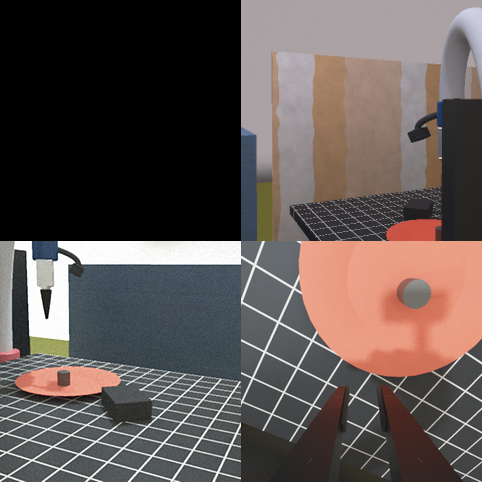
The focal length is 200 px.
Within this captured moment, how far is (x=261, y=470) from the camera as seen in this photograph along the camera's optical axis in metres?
0.297

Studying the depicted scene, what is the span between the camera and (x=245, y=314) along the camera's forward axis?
234 millimetres

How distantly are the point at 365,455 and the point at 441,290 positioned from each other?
0.922 ft

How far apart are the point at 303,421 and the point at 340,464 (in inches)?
5.68

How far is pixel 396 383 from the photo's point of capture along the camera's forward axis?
28.3 cm

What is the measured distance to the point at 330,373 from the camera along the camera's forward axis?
0.271 m

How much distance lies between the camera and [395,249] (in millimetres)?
209

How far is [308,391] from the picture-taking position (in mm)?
282

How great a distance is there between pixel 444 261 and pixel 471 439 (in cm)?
28.5

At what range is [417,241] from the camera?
0.678 ft

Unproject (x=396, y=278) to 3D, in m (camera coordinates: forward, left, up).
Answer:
(0.221, -0.039, 0.092)

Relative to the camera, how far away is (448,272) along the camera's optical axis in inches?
8.68

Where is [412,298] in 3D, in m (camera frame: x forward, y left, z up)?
(0.200, -0.051, 0.064)

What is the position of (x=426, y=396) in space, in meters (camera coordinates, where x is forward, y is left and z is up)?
(0.295, -0.096, -0.053)

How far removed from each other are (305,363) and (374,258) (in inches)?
6.03

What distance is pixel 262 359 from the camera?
0.848 feet

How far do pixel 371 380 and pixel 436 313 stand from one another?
120 mm
